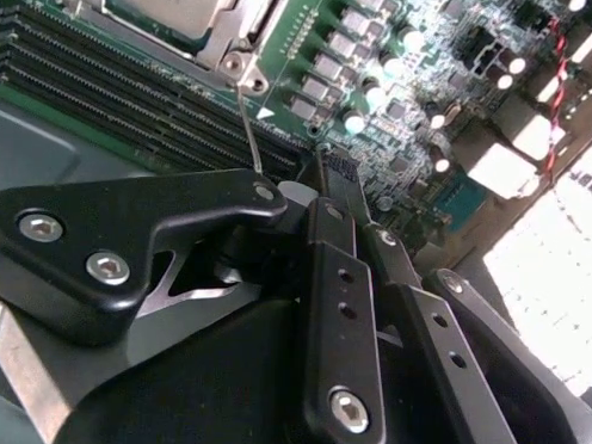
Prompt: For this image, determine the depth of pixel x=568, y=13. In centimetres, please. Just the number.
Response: 18.1

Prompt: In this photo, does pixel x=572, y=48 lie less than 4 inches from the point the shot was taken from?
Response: no

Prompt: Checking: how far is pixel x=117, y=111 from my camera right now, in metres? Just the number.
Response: 0.207

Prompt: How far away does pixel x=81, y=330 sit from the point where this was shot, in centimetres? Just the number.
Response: 6.9

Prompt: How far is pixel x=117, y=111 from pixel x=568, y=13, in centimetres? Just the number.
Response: 19.0

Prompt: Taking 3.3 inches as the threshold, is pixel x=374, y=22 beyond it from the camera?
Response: yes

